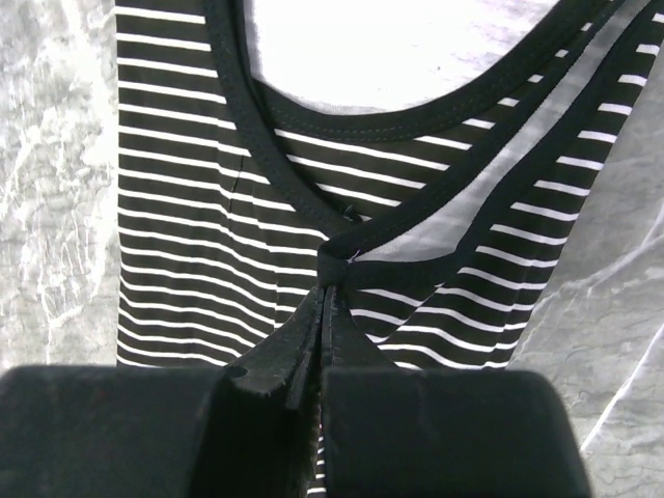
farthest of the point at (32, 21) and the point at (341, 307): point at (32, 21)
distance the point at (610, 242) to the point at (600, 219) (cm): 1.1
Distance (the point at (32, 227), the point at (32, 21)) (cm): 10.3
